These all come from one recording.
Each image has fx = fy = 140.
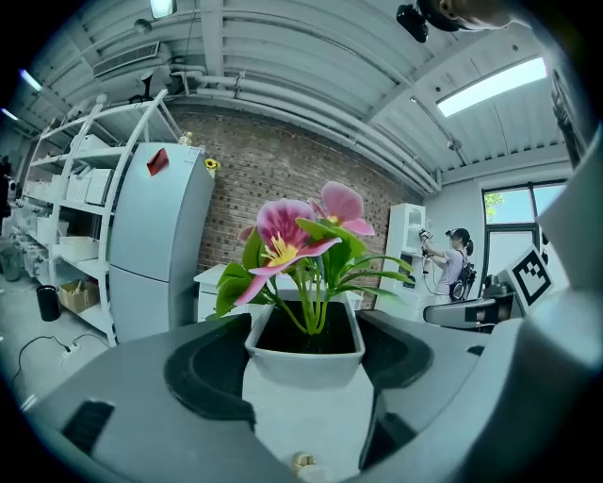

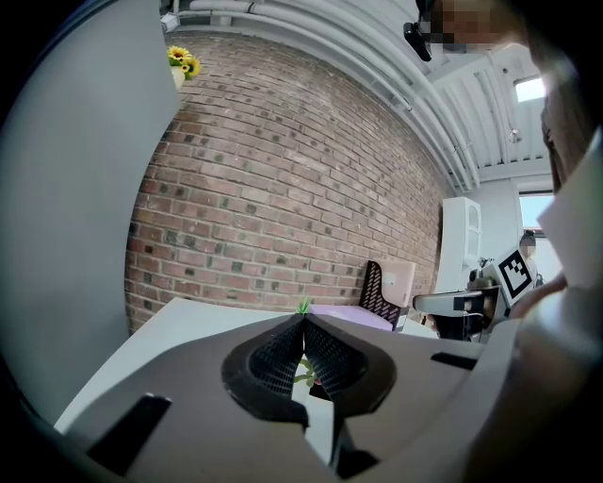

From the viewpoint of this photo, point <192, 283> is 0.46m away.
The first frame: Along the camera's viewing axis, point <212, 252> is 1.26m out.
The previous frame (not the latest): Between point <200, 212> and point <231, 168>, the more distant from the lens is point <231, 168>.
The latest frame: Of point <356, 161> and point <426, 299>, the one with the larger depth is point <356, 161>.
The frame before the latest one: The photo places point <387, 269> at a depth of 1.77m.
